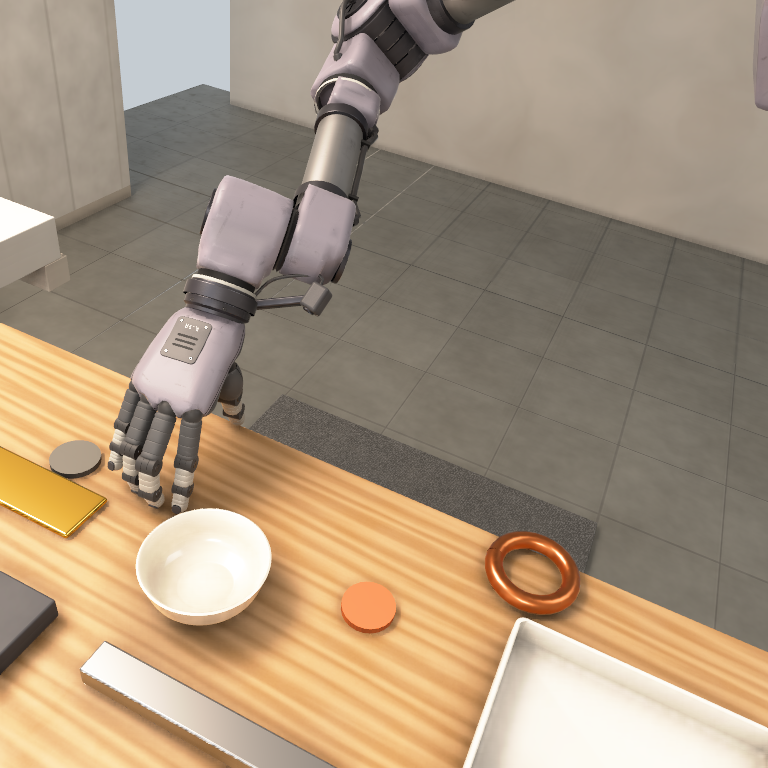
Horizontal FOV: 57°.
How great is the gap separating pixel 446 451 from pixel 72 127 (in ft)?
5.615

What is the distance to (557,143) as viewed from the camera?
3249 millimetres

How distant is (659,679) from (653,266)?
2.723 meters

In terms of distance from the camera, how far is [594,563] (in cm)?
168.3

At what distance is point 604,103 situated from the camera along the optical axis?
10.107 ft

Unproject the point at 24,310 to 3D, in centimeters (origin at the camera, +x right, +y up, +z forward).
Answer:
(-108.8, 22.2, 215.6)

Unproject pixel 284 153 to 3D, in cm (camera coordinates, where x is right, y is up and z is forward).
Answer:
(-47.6, 110.3, 340.9)

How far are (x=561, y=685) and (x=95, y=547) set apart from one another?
1.265 ft

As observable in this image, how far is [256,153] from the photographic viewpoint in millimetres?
3362

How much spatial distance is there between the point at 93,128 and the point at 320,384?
4.351 ft

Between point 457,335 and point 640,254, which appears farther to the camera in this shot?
point 640,254

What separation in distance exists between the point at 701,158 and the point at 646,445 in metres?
1.619

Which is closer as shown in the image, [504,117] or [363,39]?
[363,39]

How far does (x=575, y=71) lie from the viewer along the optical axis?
10.045ft

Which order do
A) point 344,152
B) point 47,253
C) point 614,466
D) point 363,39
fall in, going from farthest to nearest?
point 614,466
point 47,253
point 363,39
point 344,152

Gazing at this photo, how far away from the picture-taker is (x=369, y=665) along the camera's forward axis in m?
0.536

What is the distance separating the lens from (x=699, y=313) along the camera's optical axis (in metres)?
2.718

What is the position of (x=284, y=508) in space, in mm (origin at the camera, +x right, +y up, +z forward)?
(-90, -113, 644)

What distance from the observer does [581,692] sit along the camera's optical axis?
537 millimetres

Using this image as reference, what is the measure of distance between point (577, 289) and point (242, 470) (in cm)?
228.5

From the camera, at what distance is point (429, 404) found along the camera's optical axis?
81.32 inches

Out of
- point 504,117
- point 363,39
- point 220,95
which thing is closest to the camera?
point 363,39

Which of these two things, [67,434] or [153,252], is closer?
[67,434]
